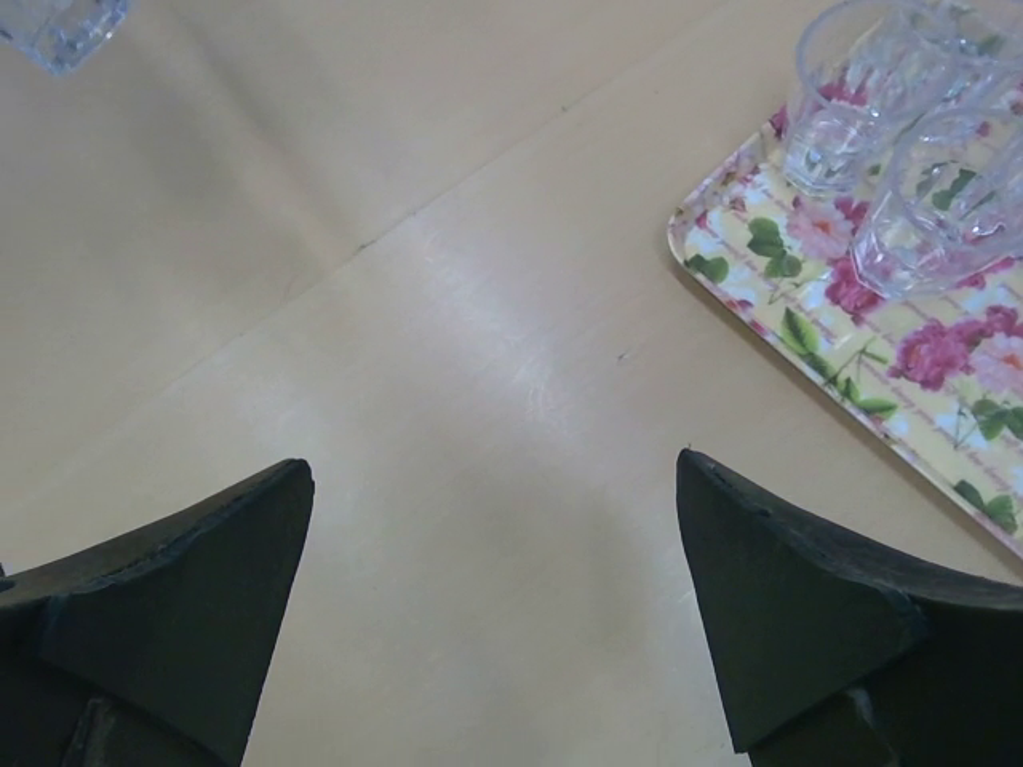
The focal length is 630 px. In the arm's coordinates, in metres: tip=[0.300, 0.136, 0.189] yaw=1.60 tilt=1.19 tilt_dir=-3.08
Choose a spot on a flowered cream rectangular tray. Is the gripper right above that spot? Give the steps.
Flowered cream rectangular tray: pixel (924, 371)
Where the gripper would land: (540, 532)
Gap right in the picture ≈ 0.185 m
Gap up in the picture ≈ 0.069 m
Picture right, in the arm's axes = (cos(yaw), sin(yaw)) = (cos(1.60), sin(1.60)) = (-0.029, 1.000)
Picture up, in the arm's axes = (-sin(yaw), cos(yaw)) = (-1.000, -0.029)
Move = gap right × picture right + gap up × picture up = 0.185 × (-0.029, 1.000) + 0.069 × (-1.000, -0.029) = (-0.074, 0.183) m
Goal = tip + move = (0.300, 0.136) + (-0.074, 0.183) = (0.226, 0.319) m
Distance to move = √((-0.074)² + 0.183²) = 0.197 m
Lined up (within 0.02 m)? 0.197 ≥ 0.02, so no
